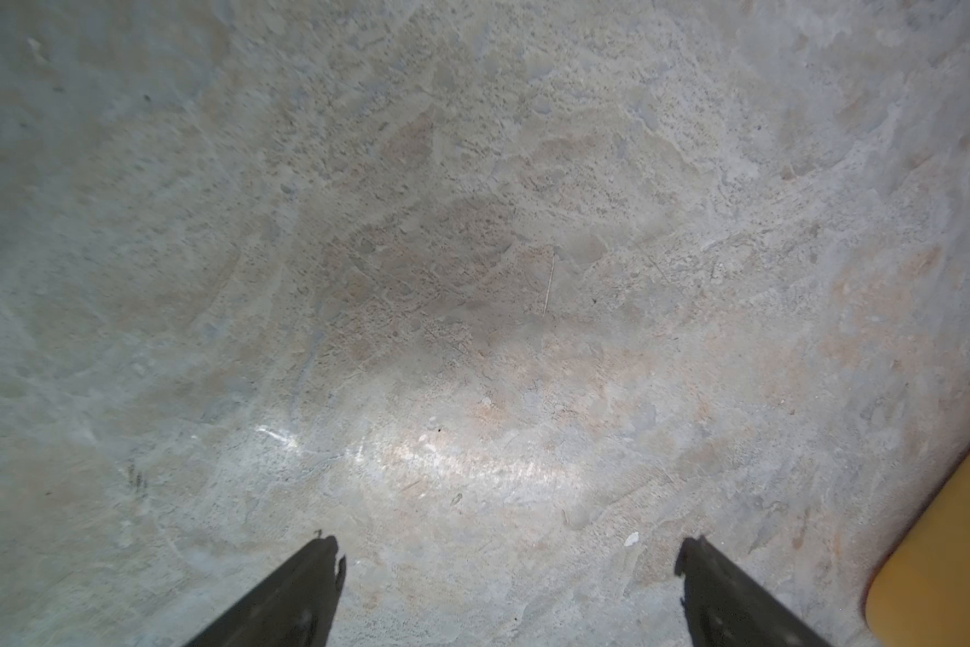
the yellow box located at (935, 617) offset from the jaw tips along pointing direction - 79 mm
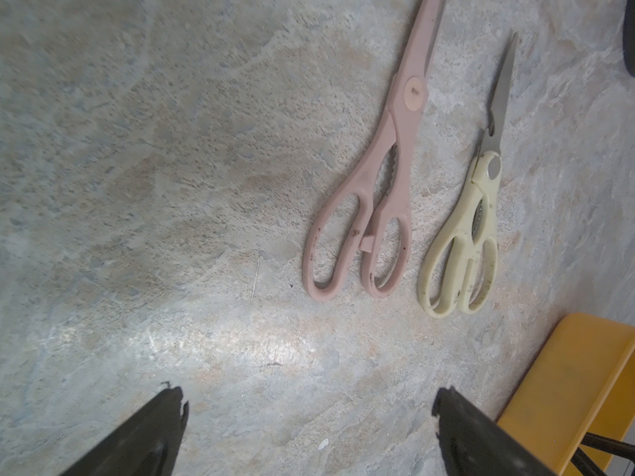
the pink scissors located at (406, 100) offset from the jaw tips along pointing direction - 109 mm
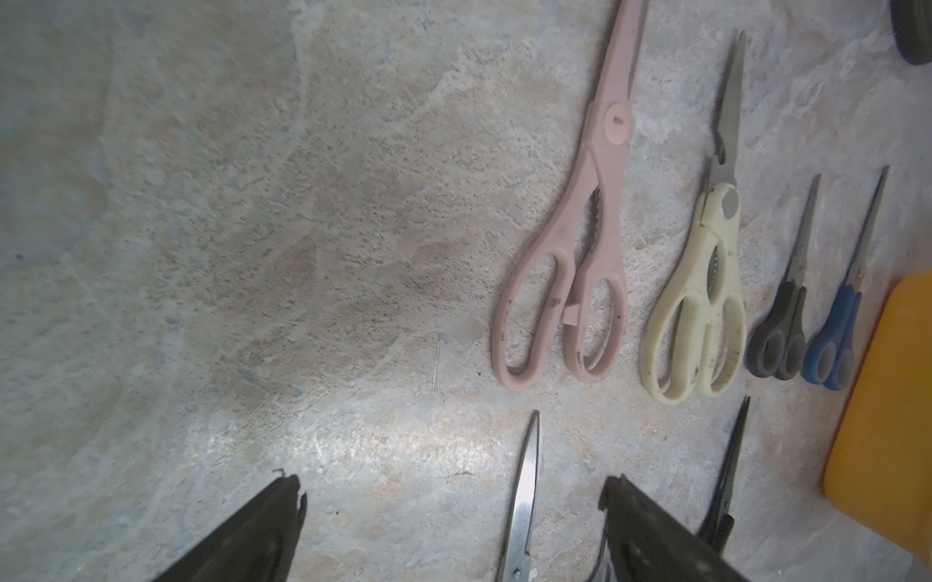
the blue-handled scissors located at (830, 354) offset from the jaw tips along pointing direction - 150 mm
